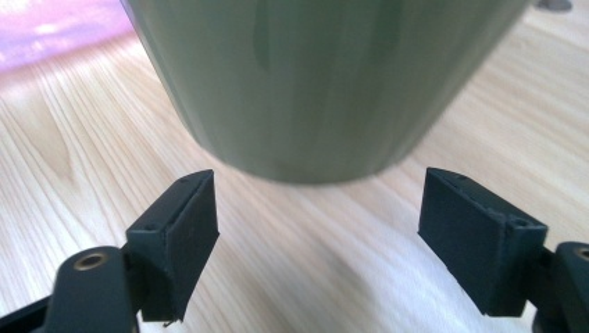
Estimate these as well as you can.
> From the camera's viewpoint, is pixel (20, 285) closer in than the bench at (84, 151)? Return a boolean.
true
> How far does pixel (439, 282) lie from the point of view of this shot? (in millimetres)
Estimated at 127 millimetres.
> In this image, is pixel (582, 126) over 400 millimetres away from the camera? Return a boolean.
false
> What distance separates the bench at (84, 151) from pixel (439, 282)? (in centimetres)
Estimated: 18 centimetres.
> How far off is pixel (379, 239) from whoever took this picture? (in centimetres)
I'd estimate 14 centimetres.
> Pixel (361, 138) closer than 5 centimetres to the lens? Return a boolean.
false
